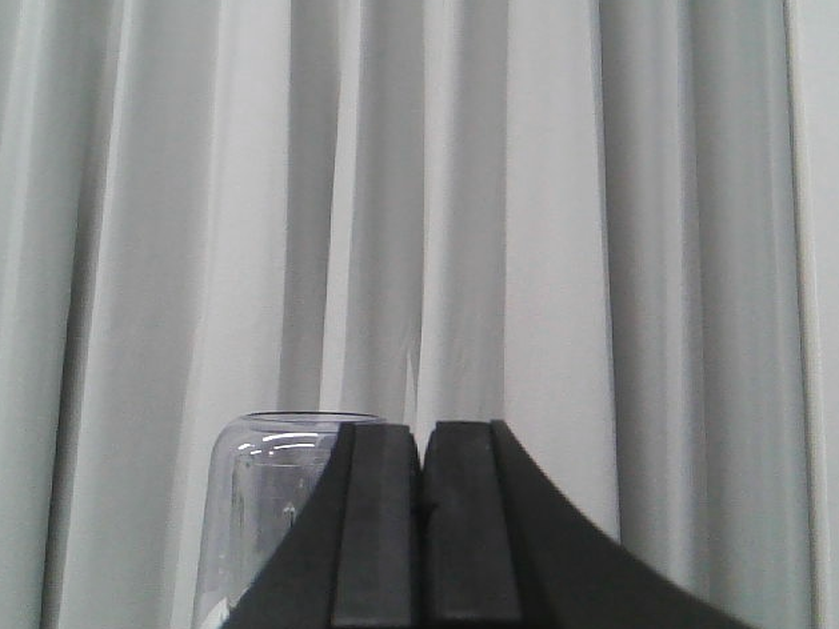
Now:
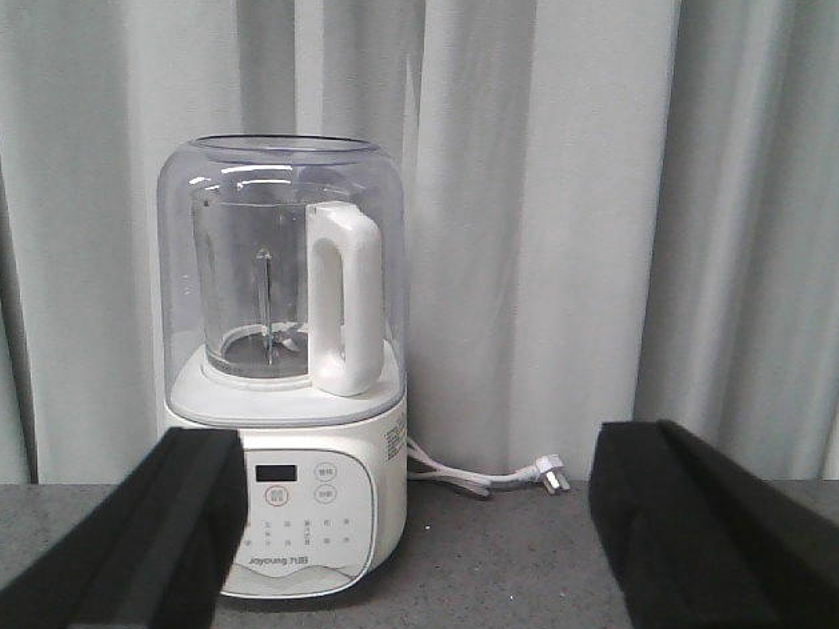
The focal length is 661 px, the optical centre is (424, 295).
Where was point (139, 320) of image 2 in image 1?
[167, 580]
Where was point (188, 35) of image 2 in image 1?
[244, 340]
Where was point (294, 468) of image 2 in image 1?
out of view
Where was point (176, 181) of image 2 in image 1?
[227, 447]
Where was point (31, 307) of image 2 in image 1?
[77, 565]
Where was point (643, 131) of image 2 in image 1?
[597, 408]
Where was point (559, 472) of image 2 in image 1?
out of view
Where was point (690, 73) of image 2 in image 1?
[629, 364]
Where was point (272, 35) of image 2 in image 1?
[306, 338]
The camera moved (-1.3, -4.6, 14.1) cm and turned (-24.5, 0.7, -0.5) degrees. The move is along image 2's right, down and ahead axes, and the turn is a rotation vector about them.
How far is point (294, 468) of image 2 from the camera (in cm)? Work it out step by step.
In image 1: out of view, so can't triangulate
Depth by eye: about 49.6 cm
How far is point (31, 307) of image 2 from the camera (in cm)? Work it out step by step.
In image 1: (77, 565)
Lens distortion: small
Without the rotation = (77, 565) rotated by (24.5, -0.7, 0.5) degrees = (91, 267)
Disparity in x = 91 - 31 = 60 px
Pixels from centre = 91 - 424 = -333 px
Depth = (focal length * move right - pixels from centre * move ahead) / disparity = (661 * (-1.3) - (-333) * 14.1) / 60 = (-859.3 - (-4695.3)) / 60 = 3836 / 60 = 63.9 cm
